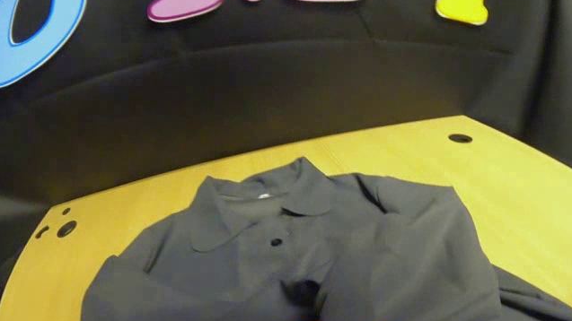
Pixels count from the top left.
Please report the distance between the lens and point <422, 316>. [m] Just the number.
0.165
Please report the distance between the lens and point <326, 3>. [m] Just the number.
0.415
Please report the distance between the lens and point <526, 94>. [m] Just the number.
0.526
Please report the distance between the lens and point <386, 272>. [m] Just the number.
0.221
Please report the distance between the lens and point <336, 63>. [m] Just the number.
0.498
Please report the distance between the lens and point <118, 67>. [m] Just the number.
0.408
